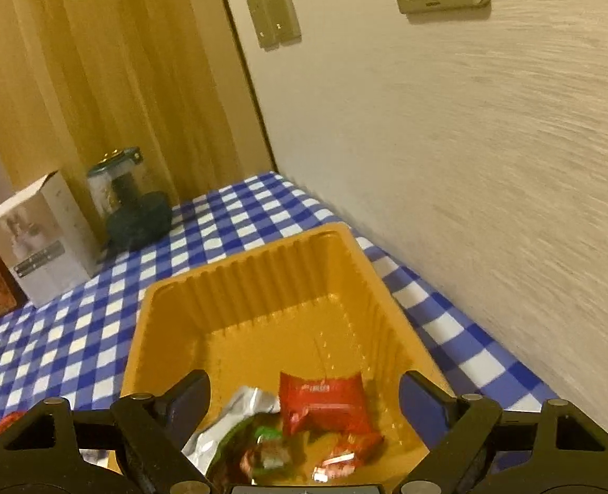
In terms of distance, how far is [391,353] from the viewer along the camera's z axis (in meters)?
0.254

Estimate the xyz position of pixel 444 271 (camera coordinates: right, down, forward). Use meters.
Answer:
(0.127, 0.021, 0.343)

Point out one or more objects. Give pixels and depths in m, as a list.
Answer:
- red foil snack packet [322,401]: 0.253 m

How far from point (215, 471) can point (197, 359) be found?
15.6cm

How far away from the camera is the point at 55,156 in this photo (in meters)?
0.626

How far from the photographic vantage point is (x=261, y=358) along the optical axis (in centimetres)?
34.9

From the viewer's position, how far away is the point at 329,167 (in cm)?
52.3

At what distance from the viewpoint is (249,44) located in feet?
2.075

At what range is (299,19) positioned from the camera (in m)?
0.411

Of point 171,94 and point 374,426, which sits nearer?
point 374,426

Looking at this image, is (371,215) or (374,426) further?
(371,215)

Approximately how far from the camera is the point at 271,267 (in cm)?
38.9

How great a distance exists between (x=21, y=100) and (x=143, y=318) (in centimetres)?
55.5

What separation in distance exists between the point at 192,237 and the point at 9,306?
0.400 m

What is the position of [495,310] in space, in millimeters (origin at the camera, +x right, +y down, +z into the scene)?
(152, 48, 284)

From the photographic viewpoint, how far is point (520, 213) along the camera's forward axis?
223mm

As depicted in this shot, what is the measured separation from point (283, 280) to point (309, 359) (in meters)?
0.090

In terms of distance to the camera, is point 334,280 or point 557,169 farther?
point 334,280
